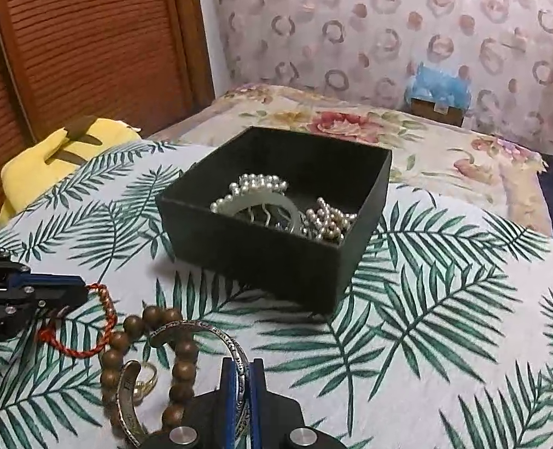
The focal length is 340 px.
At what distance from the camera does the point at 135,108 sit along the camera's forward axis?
1086 mm

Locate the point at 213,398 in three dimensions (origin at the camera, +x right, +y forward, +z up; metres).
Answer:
(-0.019, 0.090, -0.052)

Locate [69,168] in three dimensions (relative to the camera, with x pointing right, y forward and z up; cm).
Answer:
(-42.9, 61.4, 13.8)

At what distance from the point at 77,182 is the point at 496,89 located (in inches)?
80.64

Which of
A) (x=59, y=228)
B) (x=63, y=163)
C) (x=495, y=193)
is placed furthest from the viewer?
(x=495, y=193)

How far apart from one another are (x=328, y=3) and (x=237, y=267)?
202.3 cm

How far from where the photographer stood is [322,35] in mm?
1817

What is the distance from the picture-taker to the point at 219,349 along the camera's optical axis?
7.21 inches

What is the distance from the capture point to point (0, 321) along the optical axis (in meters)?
0.135

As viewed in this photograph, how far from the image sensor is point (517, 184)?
0.869m

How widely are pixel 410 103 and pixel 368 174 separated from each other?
1.727m

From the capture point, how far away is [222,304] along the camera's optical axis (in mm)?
209

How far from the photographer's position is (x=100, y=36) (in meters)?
0.855

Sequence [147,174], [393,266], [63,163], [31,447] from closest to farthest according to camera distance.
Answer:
[31,447], [393,266], [147,174], [63,163]

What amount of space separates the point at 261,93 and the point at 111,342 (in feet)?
4.403

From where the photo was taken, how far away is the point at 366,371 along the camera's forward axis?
0.167 meters

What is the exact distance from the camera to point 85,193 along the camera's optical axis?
350 mm

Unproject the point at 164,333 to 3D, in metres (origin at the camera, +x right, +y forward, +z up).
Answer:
(-0.067, 0.185, -0.064)

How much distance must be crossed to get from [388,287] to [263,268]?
8.4 centimetres

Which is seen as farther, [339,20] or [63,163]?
[339,20]

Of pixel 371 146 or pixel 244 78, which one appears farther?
pixel 244 78

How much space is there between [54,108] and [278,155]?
0.847 metres

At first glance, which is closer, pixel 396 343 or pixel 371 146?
pixel 396 343
